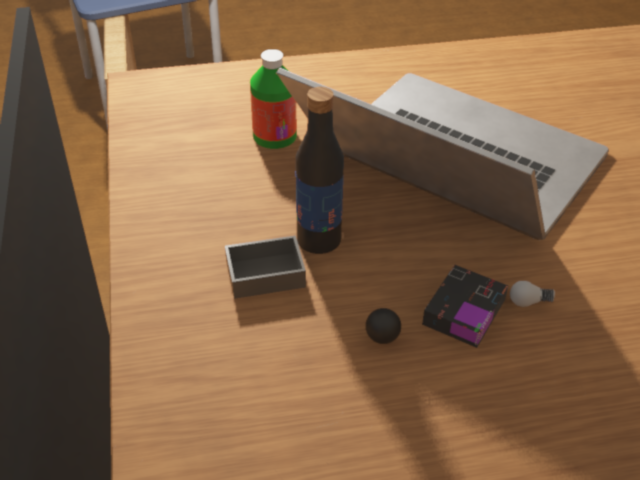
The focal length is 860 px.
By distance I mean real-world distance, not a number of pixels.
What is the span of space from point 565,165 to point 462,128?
0.544 feet

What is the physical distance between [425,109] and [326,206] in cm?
35.8

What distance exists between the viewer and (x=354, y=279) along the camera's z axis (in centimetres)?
110.7

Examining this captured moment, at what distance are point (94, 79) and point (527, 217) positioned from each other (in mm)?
2352

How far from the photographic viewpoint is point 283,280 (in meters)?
1.08

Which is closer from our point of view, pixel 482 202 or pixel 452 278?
pixel 452 278

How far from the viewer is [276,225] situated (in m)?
1.18

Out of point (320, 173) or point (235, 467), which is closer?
point (235, 467)

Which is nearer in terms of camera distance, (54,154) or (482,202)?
(482,202)

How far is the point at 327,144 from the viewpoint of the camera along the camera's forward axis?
1033mm

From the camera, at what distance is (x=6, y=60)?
3.21 m

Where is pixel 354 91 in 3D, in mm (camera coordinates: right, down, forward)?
(57, -244, 1417)

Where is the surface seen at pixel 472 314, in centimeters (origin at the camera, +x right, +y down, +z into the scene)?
(18.1, 8.9, 102.8)

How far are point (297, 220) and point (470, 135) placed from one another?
0.34m

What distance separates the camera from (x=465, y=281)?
106.7 centimetres

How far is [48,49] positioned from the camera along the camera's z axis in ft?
10.71

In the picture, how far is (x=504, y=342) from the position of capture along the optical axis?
3.389ft
